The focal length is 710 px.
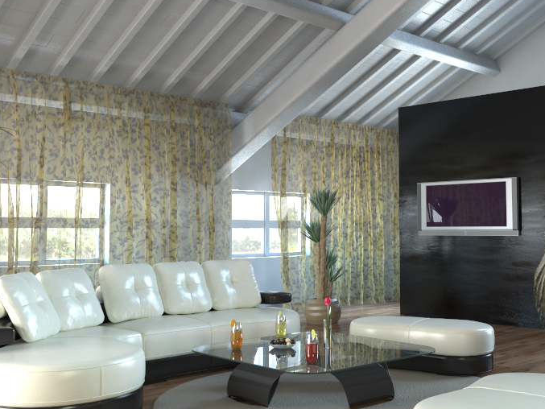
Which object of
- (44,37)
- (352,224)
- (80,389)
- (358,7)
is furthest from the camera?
(352,224)

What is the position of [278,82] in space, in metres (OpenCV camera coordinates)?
(0.08, -1.47, 8.60)

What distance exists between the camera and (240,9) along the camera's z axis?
7.11 meters

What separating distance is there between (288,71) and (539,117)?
9.56 ft

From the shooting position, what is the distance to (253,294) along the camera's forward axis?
20.2ft

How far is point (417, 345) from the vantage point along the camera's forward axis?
459 cm

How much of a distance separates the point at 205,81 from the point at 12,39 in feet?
7.26

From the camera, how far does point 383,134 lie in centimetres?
1751

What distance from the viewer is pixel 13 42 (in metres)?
6.70

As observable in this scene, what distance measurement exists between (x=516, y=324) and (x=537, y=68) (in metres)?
3.63

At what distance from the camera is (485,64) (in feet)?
31.0

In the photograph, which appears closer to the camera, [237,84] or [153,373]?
[153,373]

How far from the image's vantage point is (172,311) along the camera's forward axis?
5.61 meters

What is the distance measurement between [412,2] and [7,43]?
386cm

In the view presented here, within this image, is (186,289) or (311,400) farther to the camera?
(186,289)

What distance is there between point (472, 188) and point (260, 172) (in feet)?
10.4

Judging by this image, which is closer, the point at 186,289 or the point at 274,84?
the point at 186,289

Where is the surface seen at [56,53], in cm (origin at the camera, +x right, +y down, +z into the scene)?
(-208, -146, 703)

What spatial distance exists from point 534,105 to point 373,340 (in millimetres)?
4018

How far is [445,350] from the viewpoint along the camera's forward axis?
505 centimetres

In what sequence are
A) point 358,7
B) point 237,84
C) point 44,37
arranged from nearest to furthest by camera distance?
point 44,37 → point 358,7 → point 237,84

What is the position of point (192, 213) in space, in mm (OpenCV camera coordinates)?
(-1485, 170, 13512)

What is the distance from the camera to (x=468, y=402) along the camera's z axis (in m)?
2.84
